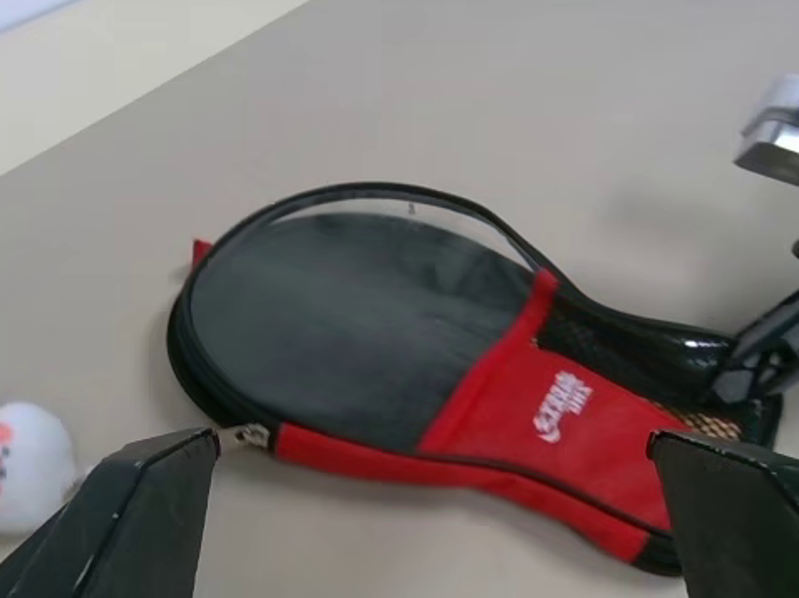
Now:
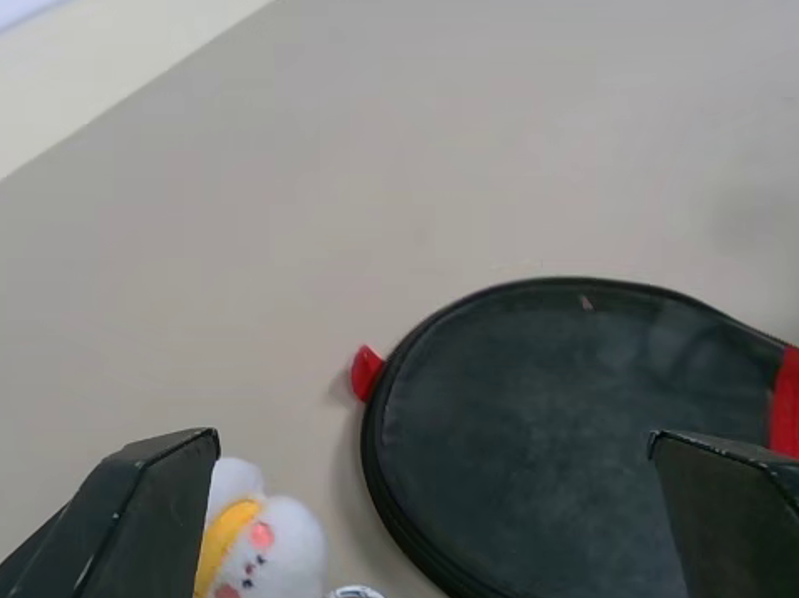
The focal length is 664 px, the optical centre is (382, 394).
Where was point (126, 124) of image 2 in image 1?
[178, 92]
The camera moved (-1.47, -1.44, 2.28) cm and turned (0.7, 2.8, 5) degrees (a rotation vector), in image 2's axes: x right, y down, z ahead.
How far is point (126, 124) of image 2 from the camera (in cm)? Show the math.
Match in image 1: (178, 92)
Lens distortion: small
Without the rotation = (178, 92) rotated by (-0.7, -2.8, -5) degrees = (117, 117)
Shift in x = 117 - 126 = -9 px, too small to triangulate
Depth: about 42.3 cm
